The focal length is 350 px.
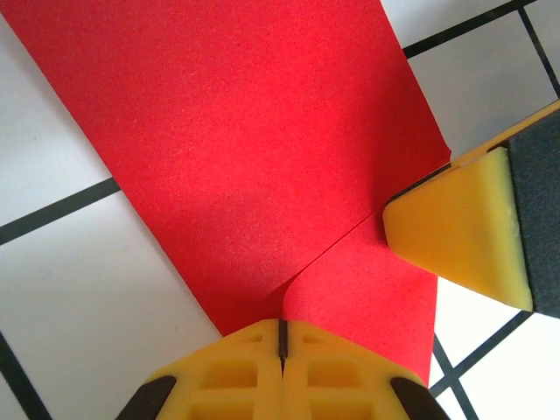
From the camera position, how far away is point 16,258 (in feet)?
0.266

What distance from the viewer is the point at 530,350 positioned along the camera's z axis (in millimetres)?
121

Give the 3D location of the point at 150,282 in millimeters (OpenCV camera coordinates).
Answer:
(-33, 18, 89)

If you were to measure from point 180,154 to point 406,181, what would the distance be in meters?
0.070

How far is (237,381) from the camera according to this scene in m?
0.073

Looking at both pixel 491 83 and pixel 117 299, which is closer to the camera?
pixel 117 299

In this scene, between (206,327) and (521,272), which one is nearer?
(521,272)

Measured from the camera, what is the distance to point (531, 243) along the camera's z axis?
0.069 metres

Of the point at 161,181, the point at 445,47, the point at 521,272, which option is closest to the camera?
the point at 521,272

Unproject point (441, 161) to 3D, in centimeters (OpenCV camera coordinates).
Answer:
(5.5, -1.7, 11.6)

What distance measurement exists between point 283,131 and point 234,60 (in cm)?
2.5

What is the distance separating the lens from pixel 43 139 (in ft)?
0.278

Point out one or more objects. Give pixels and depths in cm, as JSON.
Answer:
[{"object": "red paper", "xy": [246, 157], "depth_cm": 9.8}]

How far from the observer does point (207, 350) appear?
74 mm

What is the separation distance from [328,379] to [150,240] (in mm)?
55

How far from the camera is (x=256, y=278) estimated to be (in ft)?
0.313

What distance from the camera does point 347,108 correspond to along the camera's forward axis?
0.354ft

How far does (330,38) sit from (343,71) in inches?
0.43
